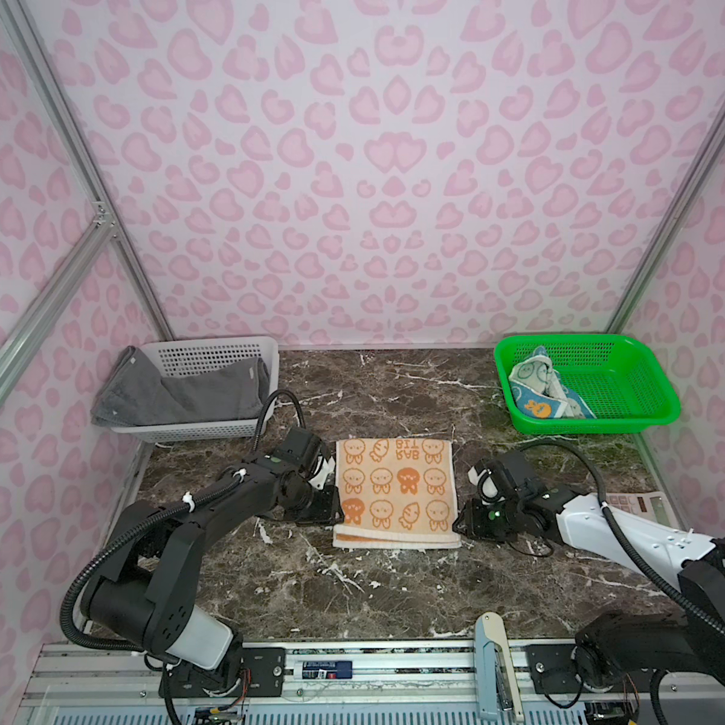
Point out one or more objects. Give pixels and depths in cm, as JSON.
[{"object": "grey towel", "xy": [132, 393], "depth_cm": 97.7}, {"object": "beige clamp handle", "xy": [490, 631], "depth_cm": 75.6}, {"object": "green plastic basket", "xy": [627, 389], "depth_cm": 112.3}, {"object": "teal patterned towel", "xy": [538, 391], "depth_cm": 106.2}]
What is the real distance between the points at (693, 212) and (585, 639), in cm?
85.8
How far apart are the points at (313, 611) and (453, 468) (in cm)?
40.1
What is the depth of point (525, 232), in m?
1.01
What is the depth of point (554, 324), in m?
1.22
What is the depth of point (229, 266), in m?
1.08
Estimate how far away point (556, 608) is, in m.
0.81
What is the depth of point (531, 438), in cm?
104.5
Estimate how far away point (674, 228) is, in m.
0.97
